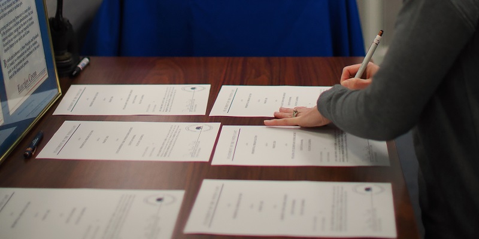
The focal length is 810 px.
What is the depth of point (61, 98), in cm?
148.2
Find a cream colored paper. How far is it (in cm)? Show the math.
Position in the image: (133, 140)
Edges: (42, 149), (214, 140)
Apparent size = sqrt((214 - 42)**2 + (149 - 140)**2) = 172 px
Physical size ~ 27.6 cm
Distance = focal length * physical size / apparent size = 810 * 27.6 / 172 = 130.0 cm
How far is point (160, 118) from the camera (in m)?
1.38
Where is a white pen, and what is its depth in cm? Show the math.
Position in the image: (369, 55)
Edges: (357, 77), (382, 30)
Apparent size = sqrt((382 - 357)**2 + (77 - 30)**2) = 53 px
Physical size ~ 9.1 cm
Distance = focal length * physical size / apparent size = 810 * 9.1 / 53 = 139.1 cm
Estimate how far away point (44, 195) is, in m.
1.17
